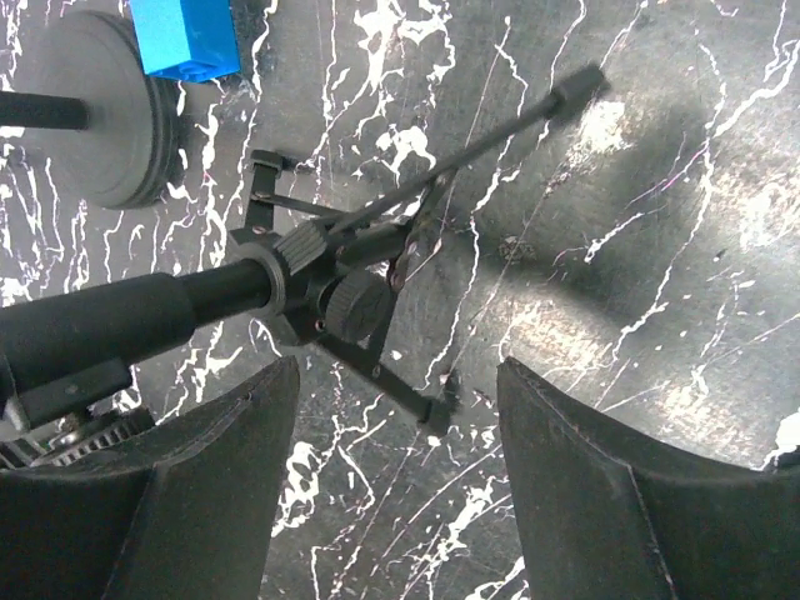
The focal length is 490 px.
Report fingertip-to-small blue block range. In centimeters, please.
18.2 centimeters.

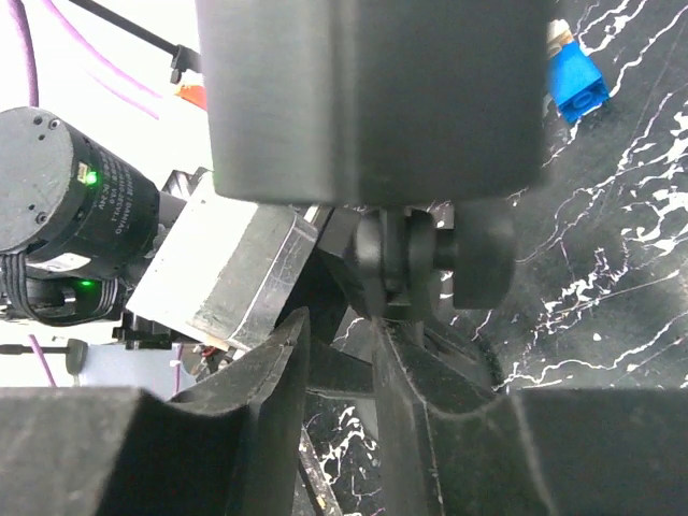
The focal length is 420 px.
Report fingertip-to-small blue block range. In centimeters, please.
25.9 centimeters.

